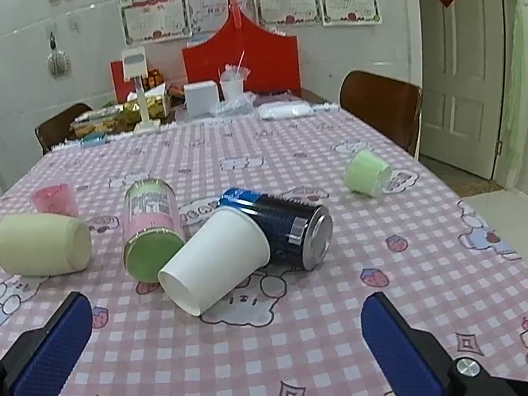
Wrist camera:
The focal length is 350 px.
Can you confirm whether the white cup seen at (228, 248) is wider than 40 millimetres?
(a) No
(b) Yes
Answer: (b) Yes
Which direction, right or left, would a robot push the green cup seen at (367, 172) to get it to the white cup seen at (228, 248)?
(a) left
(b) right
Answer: (a) left
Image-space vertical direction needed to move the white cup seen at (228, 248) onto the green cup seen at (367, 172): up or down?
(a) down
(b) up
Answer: (b) up
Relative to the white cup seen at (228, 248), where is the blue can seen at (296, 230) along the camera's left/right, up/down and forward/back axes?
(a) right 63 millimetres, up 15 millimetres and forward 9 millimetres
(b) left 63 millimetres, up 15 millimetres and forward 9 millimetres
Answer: (a) right 63 millimetres, up 15 millimetres and forward 9 millimetres
